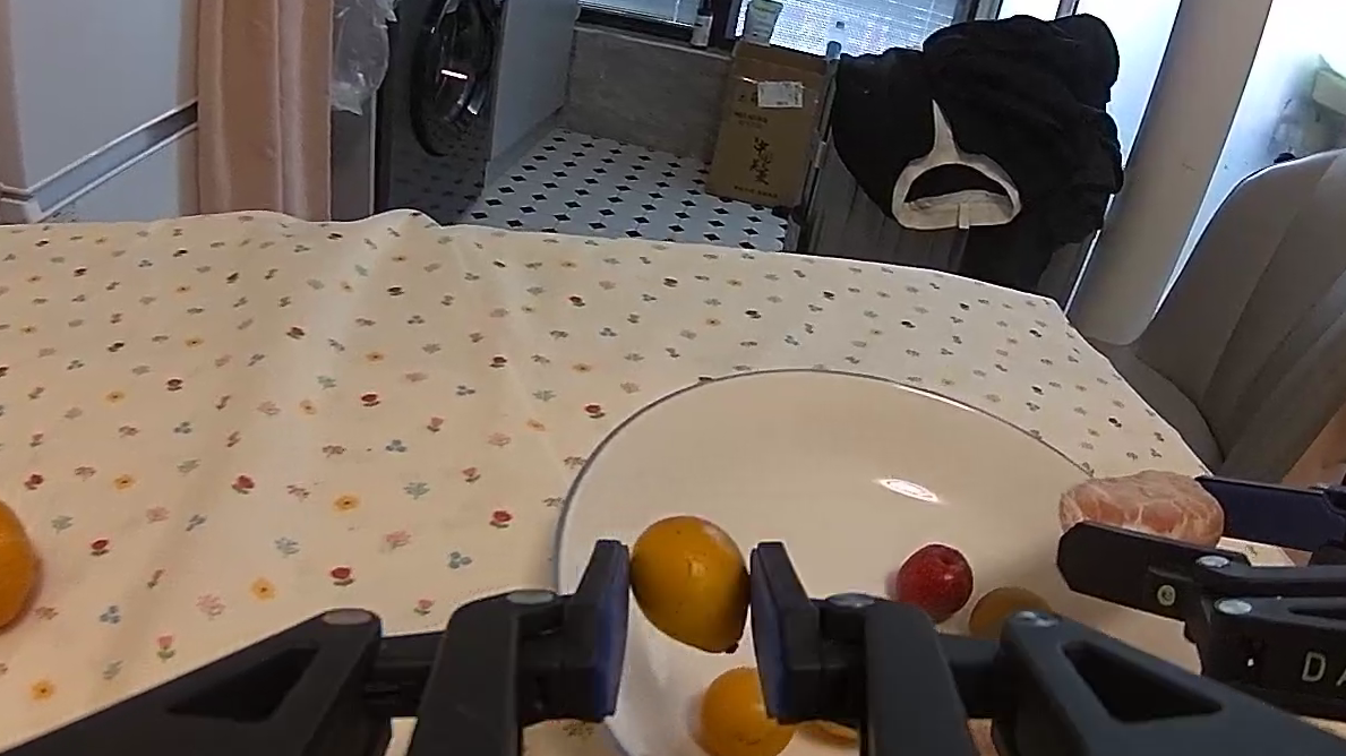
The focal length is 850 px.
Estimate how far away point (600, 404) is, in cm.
33.1
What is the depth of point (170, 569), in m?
0.21
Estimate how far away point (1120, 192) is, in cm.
117.2
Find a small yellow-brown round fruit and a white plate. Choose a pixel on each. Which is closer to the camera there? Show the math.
Small yellow-brown round fruit: pixel (687, 574), depth ~ 14.6 cm
White plate: pixel (857, 472), depth ~ 29.6 cm
Compare the depths: 14.6 < 29.6
Answer: small yellow-brown round fruit
